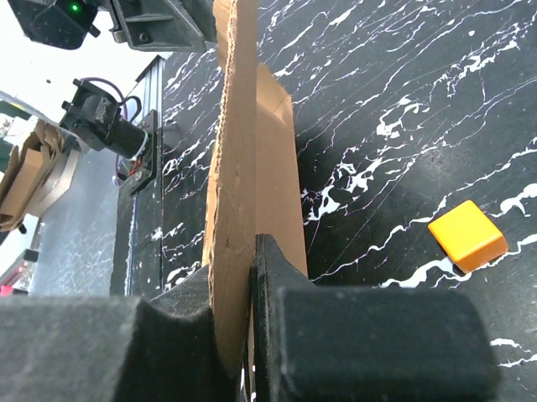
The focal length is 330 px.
The distance between the camera and the small orange block comes out to 19 cm.
A grasp on the small orange block requires a jaw opening of about 3 cm.
